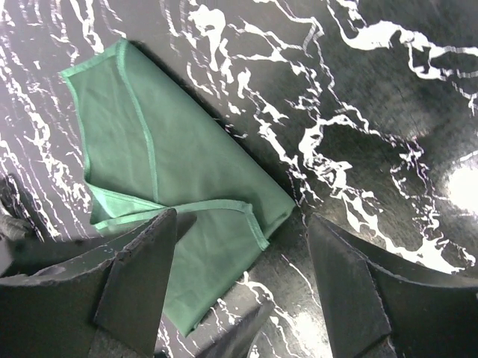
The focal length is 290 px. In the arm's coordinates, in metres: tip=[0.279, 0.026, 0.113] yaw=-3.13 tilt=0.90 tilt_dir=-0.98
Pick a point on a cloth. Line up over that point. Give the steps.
Cloth: pixel (157, 154)
Spot straight below the gripper: (312, 190)
Offset right in the image ≈ -0.176 m
Offset up in the image ≈ 0.023 m
Image right, in the arm's axes = (cos(yaw), sin(yaw)) = (cos(-3.13), sin(-3.13)) = (-1.000, -0.012)
Image up, in the arm's axes = (-sin(yaw), cos(yaw)) = (0.012, -1.000)
Move = offset right × image right + offset up × image up = -0.176 × (-1.000, -0.012) + 0.023 × (0.012, -1.000) = (0.176, -0.021) m
New position = tip + move = (0.279, 0.026) + (0.176, -0.021) = (0.455, 0.005) m
Length of the move = √(0.176² + (-0.021)²) = 0.177 m
Lined up before the move (within 0.02 m)? 0.177 ≥ 0.02, so no
